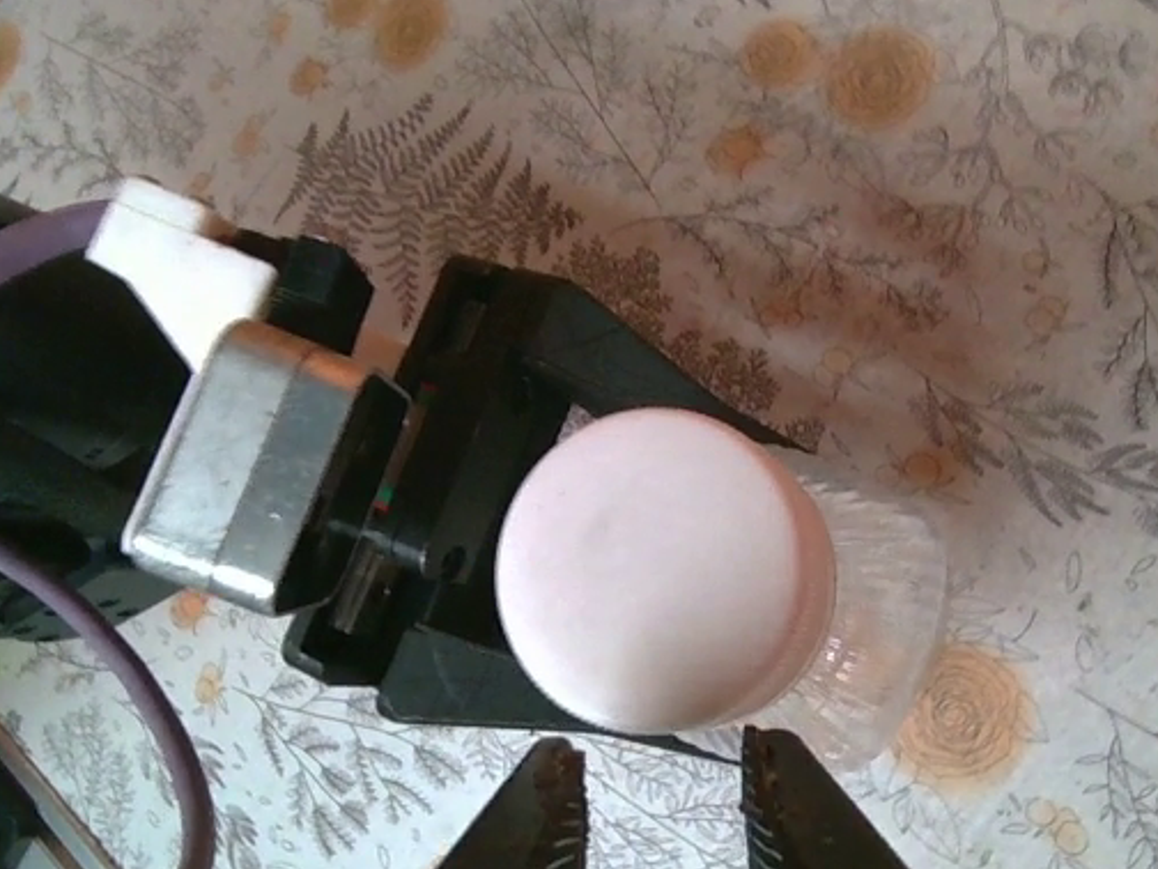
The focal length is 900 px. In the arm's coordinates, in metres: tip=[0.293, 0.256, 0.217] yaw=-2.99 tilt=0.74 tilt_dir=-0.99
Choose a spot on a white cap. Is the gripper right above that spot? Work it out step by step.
White cap: at (653, 573)
Spot straight below the gripper: (688, 767)
Offset right in the image: about -0.003 m
Offset up in the image: about 0.023 m
Image right, in the arm's axes = (cos(yaw), sin(yaw)) = (cos(-2.99), sin(-2.99)) = (-0.989, -0.151)
Image up, in the arm's axes = (-sin(yaw), cos(yaw)) = (0.151, -0.989)
Move = offset right * image right + offset up * image up = -0.003 * (-0.989, -0.151) + 0.023 * (0.151, -0.989) = (0.006, -0.022) m
New position = tip + move = (0.293, 0.256) + (0.006, -0.022) = (0.299, 0.234) m
Length of the move = sqrt(0.006^2 + (-0.022)^2) = 0.023 m
Lined up (within 0.02 m)? 0.023 >= 0.02, so no
